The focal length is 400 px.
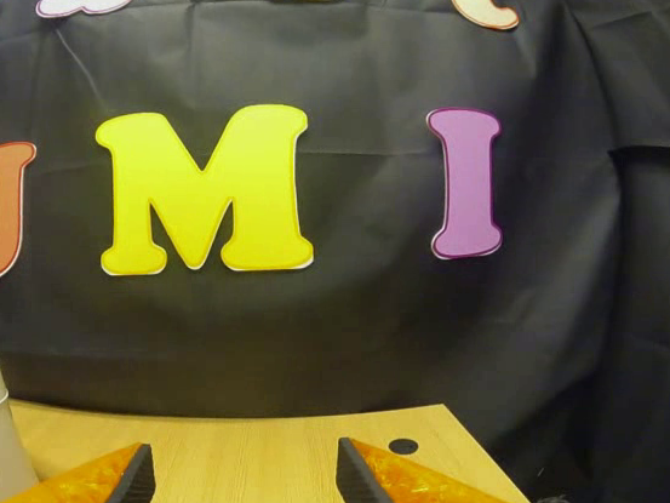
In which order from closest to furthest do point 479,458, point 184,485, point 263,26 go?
point 184,485 → point 479,458 → point 263,26

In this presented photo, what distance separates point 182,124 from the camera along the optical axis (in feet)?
1.987

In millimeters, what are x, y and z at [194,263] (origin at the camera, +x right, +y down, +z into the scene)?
(-233, 22, 618)

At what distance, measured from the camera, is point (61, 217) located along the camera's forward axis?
562 millimetres

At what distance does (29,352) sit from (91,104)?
565 mm

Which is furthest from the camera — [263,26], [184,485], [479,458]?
[263,26]

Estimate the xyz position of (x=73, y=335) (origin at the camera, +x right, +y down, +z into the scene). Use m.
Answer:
(-0.475, 0.173, 0.580)

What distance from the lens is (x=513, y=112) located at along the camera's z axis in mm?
725

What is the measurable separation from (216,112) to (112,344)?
1.694 ft

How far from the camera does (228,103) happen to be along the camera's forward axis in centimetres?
62.2

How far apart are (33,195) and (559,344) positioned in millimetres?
1170

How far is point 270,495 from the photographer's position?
0.467m

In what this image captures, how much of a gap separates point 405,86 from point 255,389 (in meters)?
0.716

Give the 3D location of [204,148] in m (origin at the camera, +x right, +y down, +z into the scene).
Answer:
(-0.214, -0.203, 0.614)

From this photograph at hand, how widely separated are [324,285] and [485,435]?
587 millimetres

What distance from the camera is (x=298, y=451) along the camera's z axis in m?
0.593

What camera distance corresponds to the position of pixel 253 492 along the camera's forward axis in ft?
1.538

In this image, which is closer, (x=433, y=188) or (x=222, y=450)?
(x=222, y=450)

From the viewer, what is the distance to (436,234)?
27.46 inches

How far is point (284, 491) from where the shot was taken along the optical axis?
48.1cm

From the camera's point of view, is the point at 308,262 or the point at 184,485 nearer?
the point at 184,485

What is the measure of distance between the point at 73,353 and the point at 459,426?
0.776 meters

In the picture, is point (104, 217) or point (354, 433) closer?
point (104, 217)
